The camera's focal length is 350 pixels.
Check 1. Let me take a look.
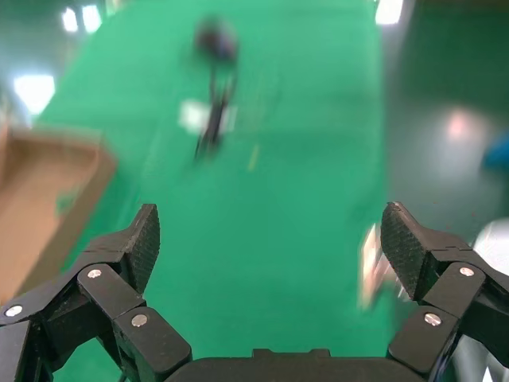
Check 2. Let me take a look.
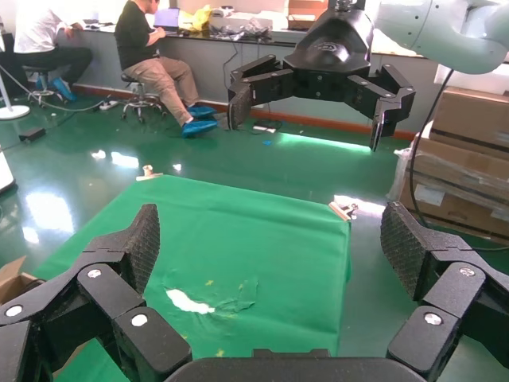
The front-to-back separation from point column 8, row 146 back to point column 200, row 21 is 560 mm.
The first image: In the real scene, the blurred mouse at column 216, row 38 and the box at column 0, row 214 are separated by 454 mm, point to point.
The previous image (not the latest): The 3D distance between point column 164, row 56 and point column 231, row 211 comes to 375 mm.
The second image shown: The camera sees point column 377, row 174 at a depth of 2613 mm.
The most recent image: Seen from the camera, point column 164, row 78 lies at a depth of 3136 mm.
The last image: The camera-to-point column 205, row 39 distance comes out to 3370 mm.
